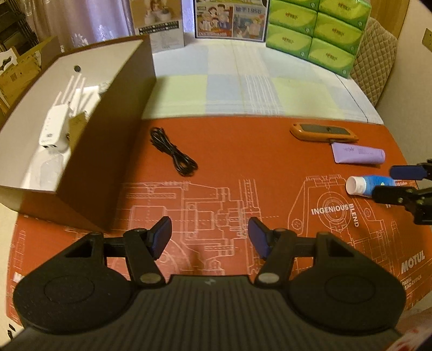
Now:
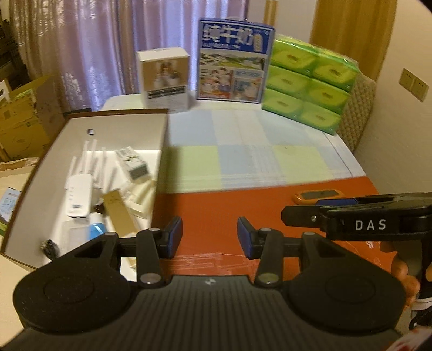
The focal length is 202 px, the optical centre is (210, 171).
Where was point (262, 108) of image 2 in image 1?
[267, 46]
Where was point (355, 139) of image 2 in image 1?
[375, 97]
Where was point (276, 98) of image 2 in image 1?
[280, 34]
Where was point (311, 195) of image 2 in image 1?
[314, 129]
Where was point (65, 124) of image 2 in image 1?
[53, 63]
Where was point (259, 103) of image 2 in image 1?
[264, 42]
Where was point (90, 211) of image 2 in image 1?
[60, 139]
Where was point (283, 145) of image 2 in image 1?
[285, 79]
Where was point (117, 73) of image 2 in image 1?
[126, 29]
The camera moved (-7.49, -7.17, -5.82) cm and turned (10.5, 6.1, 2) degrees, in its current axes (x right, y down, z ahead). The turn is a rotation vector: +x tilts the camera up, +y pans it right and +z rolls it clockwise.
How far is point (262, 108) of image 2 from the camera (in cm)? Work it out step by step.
In image 1: (267, 46)
Lens distortion: too large to triangulate
Estimated depth ≈ 64.0 cm
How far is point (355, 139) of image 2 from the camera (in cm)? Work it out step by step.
In image 1: (375, 97)
Lens distortion: too large to triangulate
Estimated depth ≈ 87.1 cm
